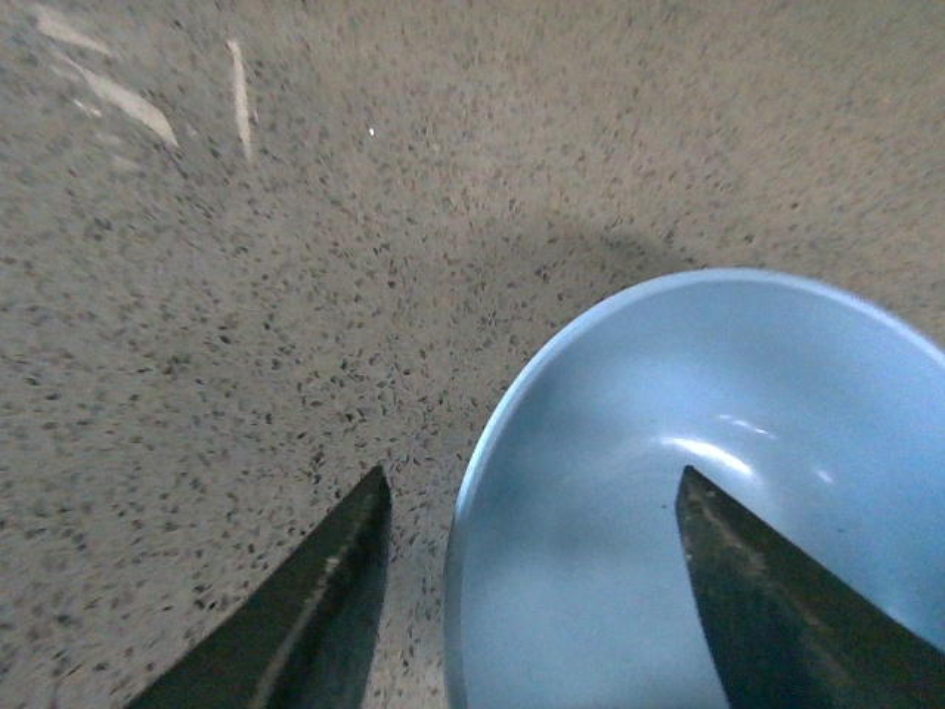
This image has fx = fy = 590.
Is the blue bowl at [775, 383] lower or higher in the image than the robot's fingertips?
In the image, the blue bowl at [775, 383] appears higher than the robot's fingertips.

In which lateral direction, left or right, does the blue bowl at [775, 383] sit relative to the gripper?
The answer is right.

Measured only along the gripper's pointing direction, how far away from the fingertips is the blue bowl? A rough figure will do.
It's 2 in.

